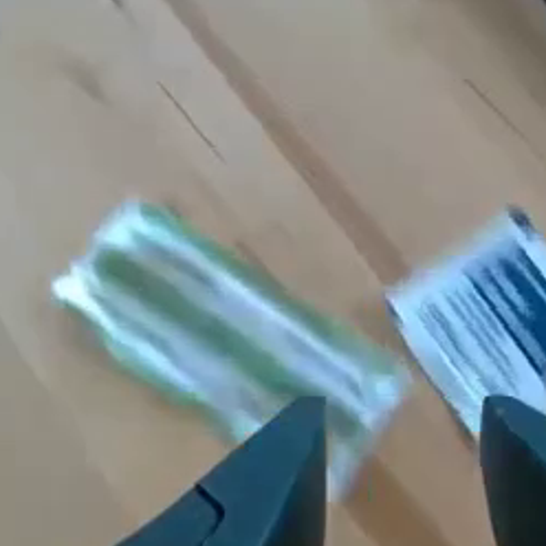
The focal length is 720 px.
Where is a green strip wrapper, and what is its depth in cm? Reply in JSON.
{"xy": [223, 333], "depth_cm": 18.7}
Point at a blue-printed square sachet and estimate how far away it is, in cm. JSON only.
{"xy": [505, 322], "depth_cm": 19.4}
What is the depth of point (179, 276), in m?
0.19
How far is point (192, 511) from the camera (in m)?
0.07
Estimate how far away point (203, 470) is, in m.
0.18
